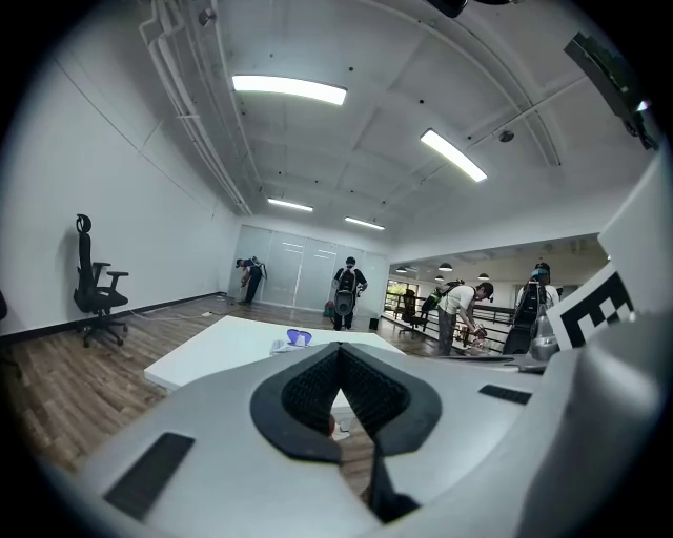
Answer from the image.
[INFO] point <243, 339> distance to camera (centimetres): 53.6
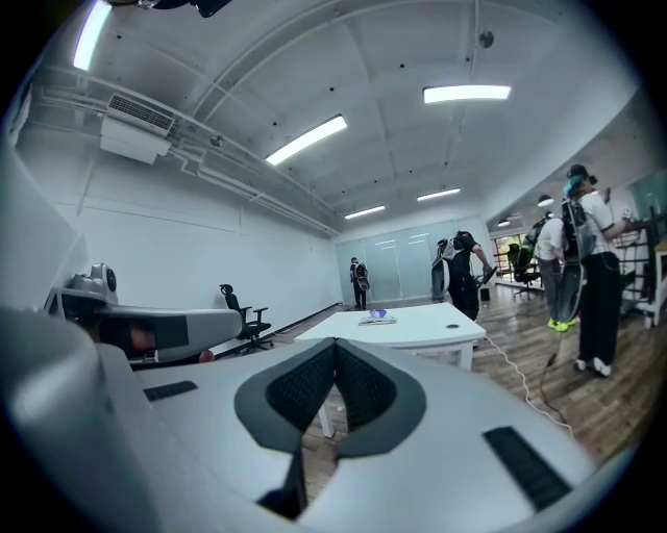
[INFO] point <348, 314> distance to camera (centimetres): 117.5
